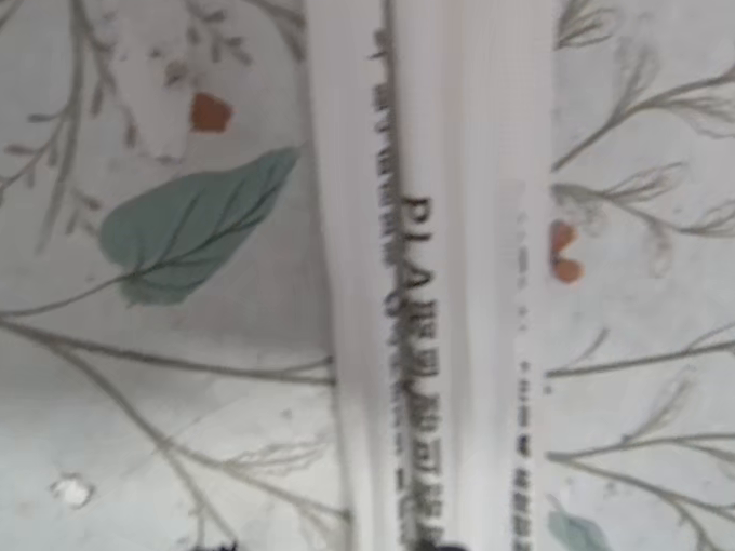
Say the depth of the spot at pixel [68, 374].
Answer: About 11.0 cm.
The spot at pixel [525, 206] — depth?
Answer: I'd estimate 11.4 cm.
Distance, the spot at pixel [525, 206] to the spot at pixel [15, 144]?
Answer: About 7.5 cm, straight-line.
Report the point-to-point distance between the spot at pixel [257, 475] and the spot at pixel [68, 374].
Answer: Best guess: 3.3 cm.
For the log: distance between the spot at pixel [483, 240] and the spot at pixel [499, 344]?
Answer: About 1.7 cm, straight-line.
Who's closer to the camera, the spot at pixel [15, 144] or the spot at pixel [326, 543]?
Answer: It's the spot at pixel [15, 144].
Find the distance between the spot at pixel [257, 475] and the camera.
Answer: The depth is 12.1 cm.
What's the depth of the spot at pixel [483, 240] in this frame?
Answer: I'd estimate 11.4 cm.
